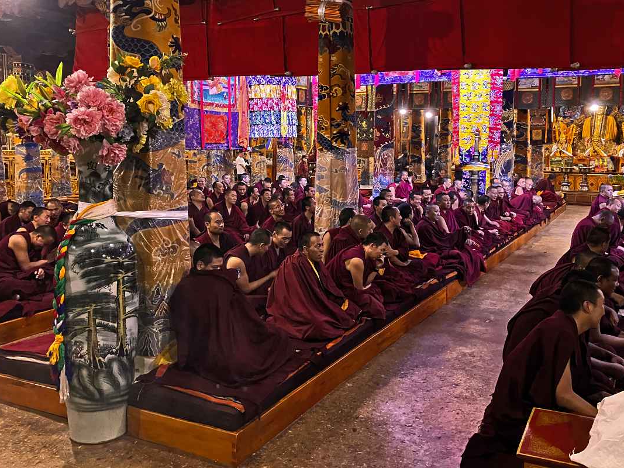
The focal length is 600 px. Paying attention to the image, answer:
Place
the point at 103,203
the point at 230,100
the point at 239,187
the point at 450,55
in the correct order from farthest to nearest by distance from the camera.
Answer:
1. the point at 230,100
2. the point at 239,187
3. the point at 450,55
4. the point at 103,203

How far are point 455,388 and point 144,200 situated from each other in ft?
8.53

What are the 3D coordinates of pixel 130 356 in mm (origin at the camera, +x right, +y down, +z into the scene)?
(-1098, 743, 3689)

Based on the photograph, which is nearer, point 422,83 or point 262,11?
point 262,11

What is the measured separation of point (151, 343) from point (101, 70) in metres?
5.84

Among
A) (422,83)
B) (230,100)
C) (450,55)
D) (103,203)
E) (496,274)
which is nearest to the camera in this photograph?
(103,203)

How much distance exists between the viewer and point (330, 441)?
365 cm

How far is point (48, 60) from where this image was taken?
44.3 feet

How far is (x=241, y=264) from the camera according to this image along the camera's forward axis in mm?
5288

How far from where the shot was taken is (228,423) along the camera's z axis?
11.2 ft

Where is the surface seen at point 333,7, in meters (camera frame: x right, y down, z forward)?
(0.23, -2.44, 6.52)

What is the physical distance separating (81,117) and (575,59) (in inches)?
203

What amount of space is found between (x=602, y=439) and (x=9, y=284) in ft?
17.2

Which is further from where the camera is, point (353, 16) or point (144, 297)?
point (353, 16)

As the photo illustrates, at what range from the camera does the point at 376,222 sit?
7878 mm

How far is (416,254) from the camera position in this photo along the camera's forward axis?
7.81 metres

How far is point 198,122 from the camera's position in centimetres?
1623

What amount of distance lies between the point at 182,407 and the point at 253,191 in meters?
8.04

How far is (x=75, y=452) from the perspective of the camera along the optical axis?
3517 millimetres

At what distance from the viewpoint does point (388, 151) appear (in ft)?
60.1

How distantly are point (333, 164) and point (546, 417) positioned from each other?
15.2 ft

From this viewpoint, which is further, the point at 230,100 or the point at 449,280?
the point at 230,100

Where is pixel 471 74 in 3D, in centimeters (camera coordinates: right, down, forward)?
(370, -371, 1393)
